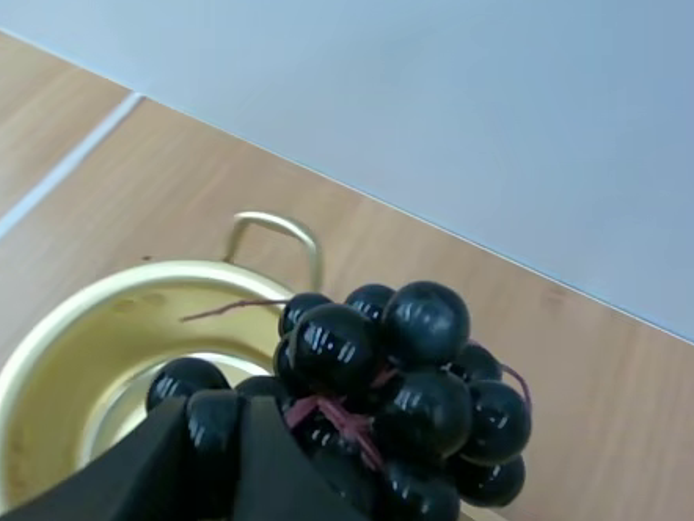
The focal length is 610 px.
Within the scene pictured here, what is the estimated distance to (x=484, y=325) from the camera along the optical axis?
1.189ft

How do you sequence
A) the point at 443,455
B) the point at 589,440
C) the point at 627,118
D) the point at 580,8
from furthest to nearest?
the point at 589,440 > the point at 627,118 > the point at 580,8 > the point at 443,455

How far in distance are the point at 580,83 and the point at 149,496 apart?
0.25 meters

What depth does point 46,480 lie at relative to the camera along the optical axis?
10.78 inches

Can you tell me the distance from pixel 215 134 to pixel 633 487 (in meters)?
0.34

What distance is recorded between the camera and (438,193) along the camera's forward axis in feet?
1.22

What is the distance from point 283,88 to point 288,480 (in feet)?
1.05

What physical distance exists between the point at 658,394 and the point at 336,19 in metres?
0.26

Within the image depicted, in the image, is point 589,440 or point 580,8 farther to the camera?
point 589,440

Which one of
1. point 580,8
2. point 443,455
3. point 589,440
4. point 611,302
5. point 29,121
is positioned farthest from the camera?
point 29,121

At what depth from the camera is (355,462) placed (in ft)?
0.41

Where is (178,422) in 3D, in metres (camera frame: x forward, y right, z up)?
(0.102, -0.029, -0.028)

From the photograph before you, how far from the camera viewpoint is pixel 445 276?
37.9 cm

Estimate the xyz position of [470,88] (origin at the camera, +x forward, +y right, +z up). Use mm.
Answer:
(299, 59, 83)

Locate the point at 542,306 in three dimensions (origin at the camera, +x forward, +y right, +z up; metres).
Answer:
(0.370, 0.114, -0.027)

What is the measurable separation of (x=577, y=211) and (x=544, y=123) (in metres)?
0.06

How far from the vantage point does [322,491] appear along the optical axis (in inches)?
3.09

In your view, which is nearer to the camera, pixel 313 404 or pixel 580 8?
pixel 313 404

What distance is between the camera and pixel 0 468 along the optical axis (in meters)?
0.24

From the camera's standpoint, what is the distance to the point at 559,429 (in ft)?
1.08

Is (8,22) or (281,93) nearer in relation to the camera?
(281,93)

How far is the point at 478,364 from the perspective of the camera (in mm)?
150

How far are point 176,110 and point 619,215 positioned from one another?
315 millimetres
